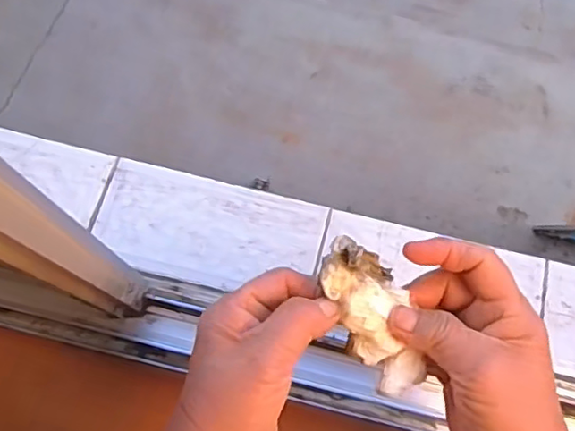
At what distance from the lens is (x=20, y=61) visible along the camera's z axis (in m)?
1.51

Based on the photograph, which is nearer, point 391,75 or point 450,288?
point 450,288

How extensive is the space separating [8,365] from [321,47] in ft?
4.16

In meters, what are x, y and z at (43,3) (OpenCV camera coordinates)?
(-0.620, -0.540, 1.568)

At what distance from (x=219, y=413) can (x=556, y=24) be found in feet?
6.52

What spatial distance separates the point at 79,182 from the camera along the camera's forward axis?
0.55 meters

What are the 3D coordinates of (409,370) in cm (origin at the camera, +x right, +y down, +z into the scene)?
(6.7, 8.5, 32.8)

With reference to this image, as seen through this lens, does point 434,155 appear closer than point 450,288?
No

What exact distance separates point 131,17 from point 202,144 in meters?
0.40

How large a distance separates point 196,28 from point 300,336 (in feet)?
4.45

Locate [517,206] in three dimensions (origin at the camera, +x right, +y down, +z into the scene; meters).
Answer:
(0.561, -0.023, 1.455)

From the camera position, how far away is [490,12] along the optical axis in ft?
6.18

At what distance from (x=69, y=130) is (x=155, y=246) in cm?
106.9

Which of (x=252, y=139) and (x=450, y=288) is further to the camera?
(x=252, y=139)

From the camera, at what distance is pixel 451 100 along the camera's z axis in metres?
1.49

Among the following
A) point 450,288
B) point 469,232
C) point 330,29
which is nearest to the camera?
point 450,288

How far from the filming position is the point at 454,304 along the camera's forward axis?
34.4 centimetres

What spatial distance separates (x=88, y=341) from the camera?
477 mm

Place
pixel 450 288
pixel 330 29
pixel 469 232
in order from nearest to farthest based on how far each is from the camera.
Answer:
pixel 450 288 < pixel 469 232 < pixel 330 29

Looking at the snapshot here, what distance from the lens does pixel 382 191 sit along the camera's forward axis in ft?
4.61

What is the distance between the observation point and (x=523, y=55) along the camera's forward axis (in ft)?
5.53

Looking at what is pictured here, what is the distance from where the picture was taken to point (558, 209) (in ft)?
4.81

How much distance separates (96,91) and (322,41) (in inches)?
23.01
